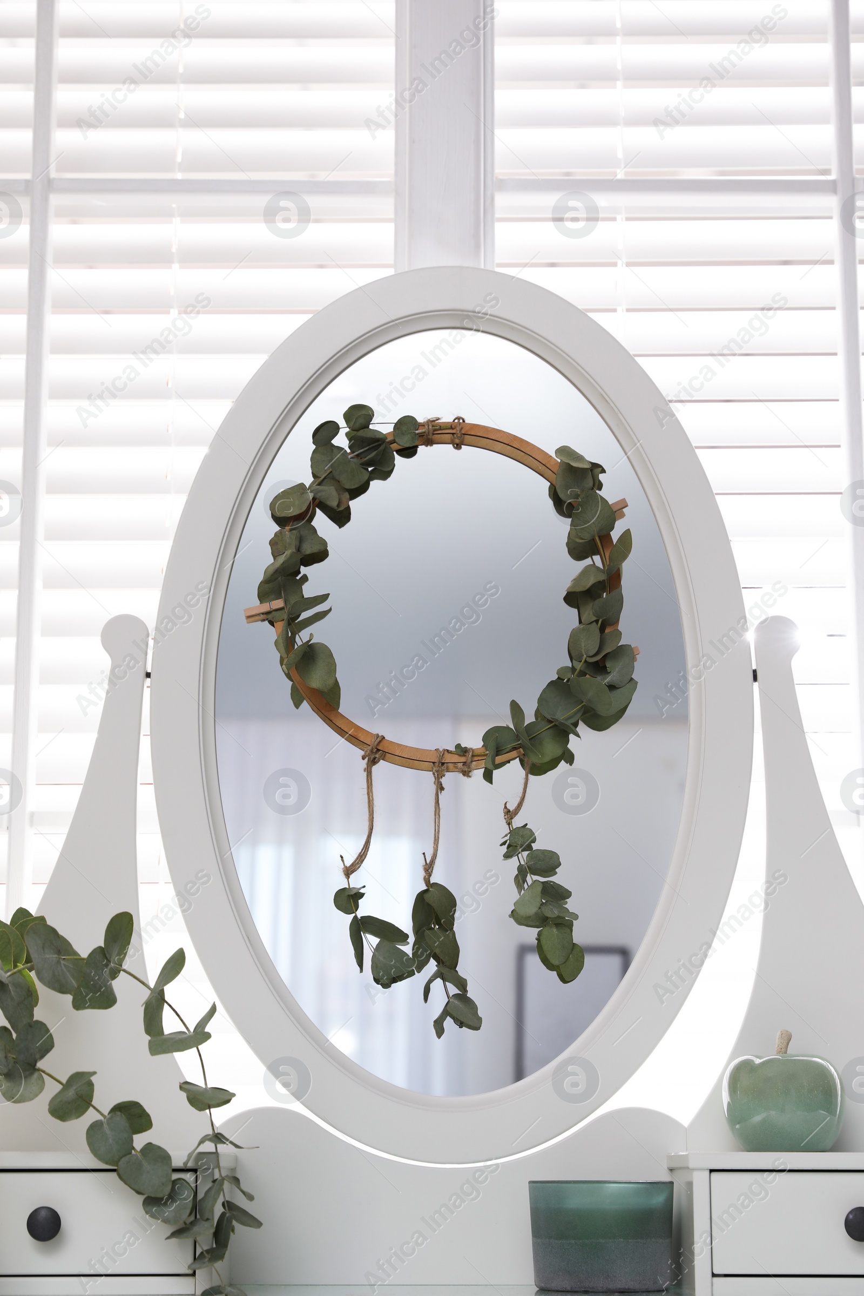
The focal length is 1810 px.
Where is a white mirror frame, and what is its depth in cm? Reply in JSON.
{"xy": [196, 709], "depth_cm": 137.3}
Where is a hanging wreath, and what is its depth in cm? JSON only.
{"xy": [521, 742], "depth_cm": 134.7}
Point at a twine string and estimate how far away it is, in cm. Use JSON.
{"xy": [365, 845], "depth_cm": 135.1}
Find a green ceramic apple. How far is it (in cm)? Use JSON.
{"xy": [784, 1102], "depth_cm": 127.1}
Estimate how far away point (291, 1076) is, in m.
1.317
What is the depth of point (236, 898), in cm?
134.7
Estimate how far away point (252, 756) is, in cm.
137.2
